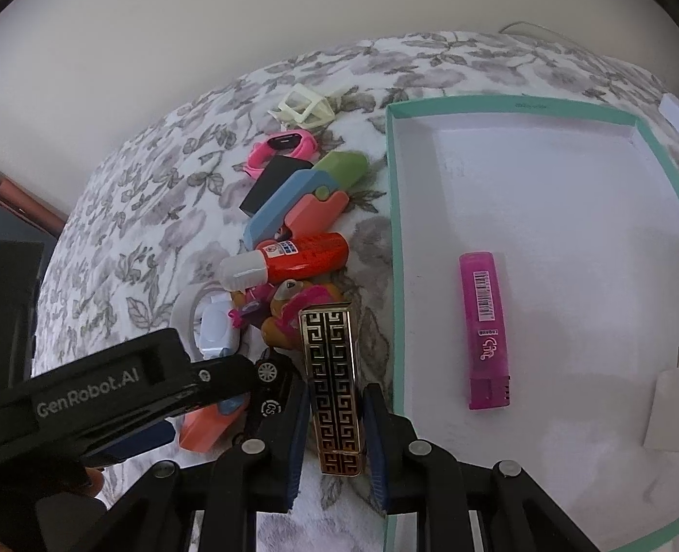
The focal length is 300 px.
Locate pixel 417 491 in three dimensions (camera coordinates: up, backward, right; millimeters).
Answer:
(-54, -59, 20)

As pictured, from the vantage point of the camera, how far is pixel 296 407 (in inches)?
3.72

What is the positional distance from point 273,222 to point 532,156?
0.18 meters

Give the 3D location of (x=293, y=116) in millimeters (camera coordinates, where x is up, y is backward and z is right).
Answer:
(149, -248, -41)

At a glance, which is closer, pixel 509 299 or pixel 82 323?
pixel 509 299

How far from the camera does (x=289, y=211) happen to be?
0.18m

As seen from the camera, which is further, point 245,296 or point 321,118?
point 321,118

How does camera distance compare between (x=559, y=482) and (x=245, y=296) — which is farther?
(x=245, y=296)

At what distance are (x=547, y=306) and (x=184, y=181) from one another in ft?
1.20

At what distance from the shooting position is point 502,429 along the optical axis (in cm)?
11.5

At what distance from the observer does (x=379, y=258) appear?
180mm

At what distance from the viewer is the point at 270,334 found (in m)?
0.15

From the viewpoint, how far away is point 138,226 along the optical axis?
307mm

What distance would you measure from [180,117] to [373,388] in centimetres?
56.5

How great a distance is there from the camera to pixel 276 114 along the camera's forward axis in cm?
25.3

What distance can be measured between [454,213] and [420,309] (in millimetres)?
66

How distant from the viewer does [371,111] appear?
245 mm
